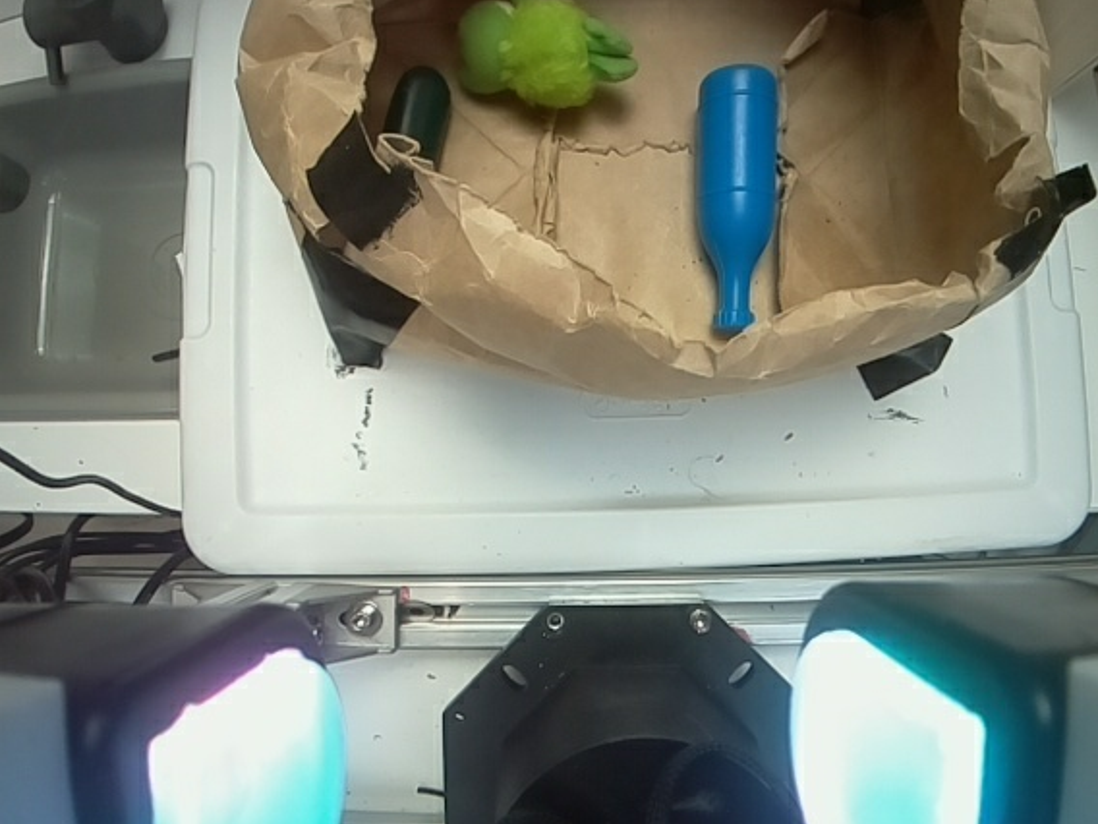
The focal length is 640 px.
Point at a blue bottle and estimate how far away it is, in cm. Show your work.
Pixel: (737, 111)
Edges: (697, 199), (776, 200)
Span in the image = √((776 - 697)² + (200 - 199)²) = 79 px
Actual span ≈ 3.3 cm
Distance = focal length × actual span / span in the image = 640 × 3.3 / 79 = 26.7 cm
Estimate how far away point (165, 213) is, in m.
0.31
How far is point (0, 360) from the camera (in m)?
0.31
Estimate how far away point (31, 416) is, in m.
0.31
